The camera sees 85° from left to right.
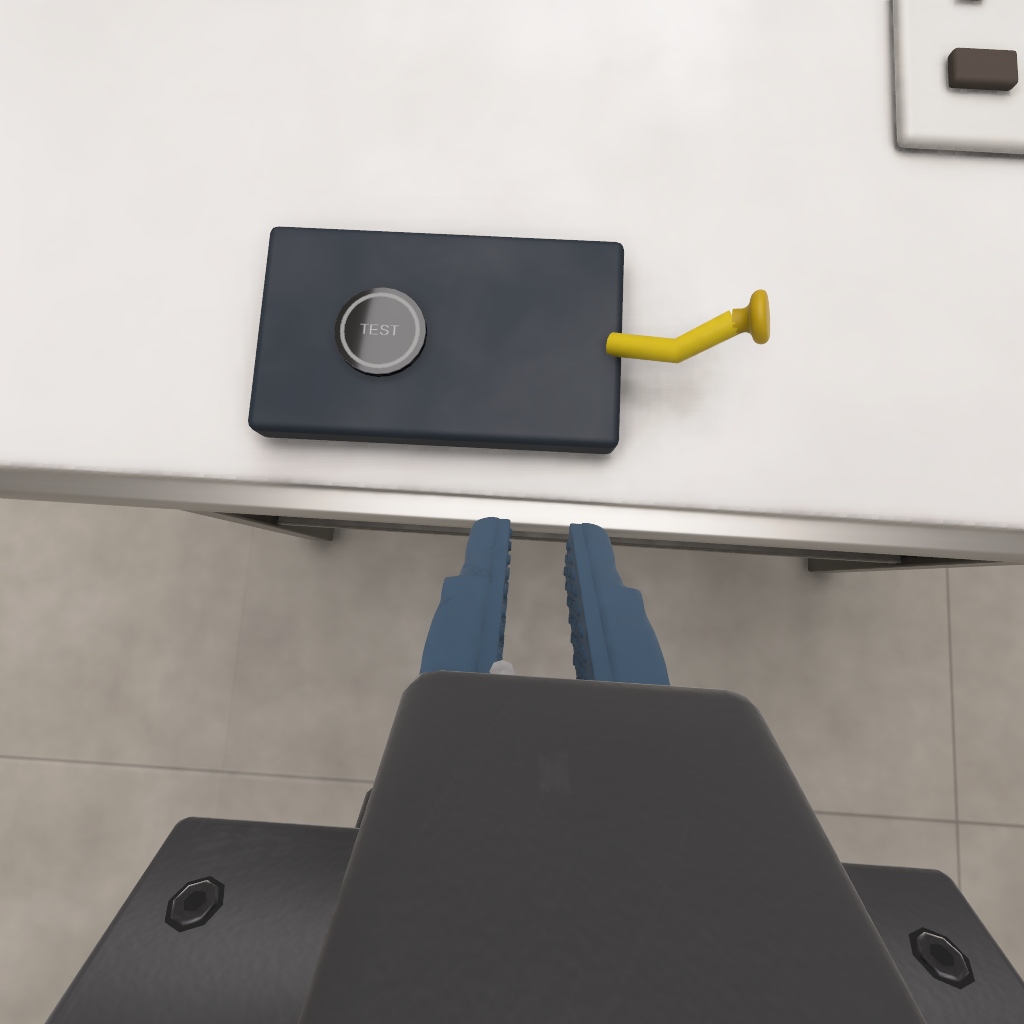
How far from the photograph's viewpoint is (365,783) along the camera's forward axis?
0.918 meters

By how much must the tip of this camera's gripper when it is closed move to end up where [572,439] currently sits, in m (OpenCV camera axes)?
(0.018, -0.041, 0.068)

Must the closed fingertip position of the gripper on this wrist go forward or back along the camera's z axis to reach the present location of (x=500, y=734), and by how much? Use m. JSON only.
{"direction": "back", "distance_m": 0.126}

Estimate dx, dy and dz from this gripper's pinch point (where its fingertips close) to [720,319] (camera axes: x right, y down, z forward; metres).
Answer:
(0.072, -0.084, 0.047)

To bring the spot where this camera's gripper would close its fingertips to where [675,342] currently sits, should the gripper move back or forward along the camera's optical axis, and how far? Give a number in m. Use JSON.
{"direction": "forward", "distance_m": 0.055}

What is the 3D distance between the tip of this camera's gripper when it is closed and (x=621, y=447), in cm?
10.3

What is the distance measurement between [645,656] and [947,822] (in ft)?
3.791

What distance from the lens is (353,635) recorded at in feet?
3.114

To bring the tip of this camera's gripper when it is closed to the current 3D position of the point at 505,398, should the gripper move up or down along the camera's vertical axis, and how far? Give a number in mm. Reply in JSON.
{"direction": "up", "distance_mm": 59}

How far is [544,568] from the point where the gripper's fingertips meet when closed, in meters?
0.801

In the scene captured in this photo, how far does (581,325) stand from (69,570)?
1.090 m

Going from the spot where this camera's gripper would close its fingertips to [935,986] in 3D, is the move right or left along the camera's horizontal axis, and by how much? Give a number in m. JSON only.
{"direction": "right", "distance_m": 0.028}

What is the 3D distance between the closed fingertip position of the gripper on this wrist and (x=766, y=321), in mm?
123

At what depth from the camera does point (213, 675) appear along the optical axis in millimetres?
941

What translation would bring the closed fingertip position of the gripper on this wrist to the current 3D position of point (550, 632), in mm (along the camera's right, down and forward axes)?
(58, 195, 781)

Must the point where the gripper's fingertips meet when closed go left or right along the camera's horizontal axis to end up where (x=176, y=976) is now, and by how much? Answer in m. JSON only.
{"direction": "left", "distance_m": 0.035}

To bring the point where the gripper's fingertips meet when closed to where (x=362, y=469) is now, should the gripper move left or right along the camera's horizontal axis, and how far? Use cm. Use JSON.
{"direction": "left", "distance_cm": 7.6}

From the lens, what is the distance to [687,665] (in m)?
0.941

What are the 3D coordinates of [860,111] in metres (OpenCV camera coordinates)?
(0.172, -0.198, 0.276)

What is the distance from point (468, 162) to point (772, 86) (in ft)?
0.513
